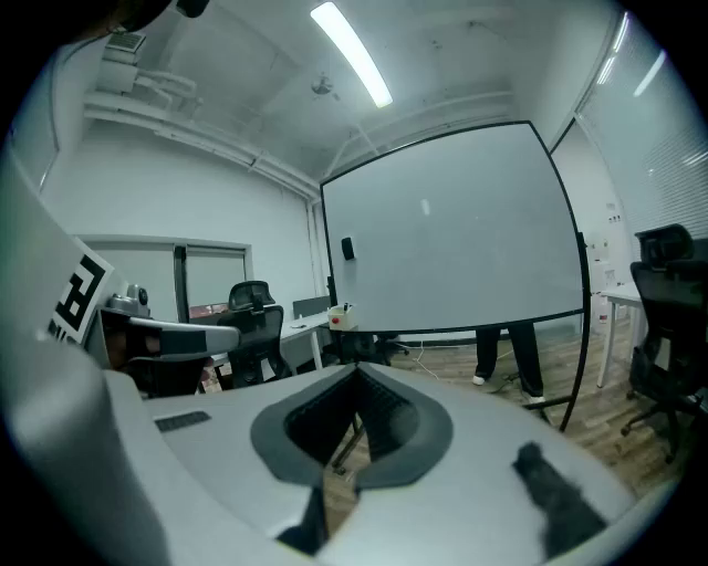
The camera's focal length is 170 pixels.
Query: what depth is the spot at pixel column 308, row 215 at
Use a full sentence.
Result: From the lens, the spot at pixel column 308, row 215 is about 2867 millimetres away.
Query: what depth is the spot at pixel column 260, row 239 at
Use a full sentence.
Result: From the lens, the spot at pixel column 260, row 239 is about 2036 millimetres away.
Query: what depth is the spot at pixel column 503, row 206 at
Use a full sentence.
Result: From the lens, the spot at pixel column 503, row 206 is about 502 millimetres away.
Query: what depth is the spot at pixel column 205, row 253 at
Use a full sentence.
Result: From the lens, the spot at pixel column 205, row 253 is about 1500 millimetres away.
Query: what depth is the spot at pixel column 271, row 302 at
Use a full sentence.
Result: From the lens, the spot at pixel column 271, row 302 is about 1180 millimetres away.
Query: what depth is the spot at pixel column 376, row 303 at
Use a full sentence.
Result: From the lens, the spot at pixel column 376, row 303 is about 794 millimetres away.
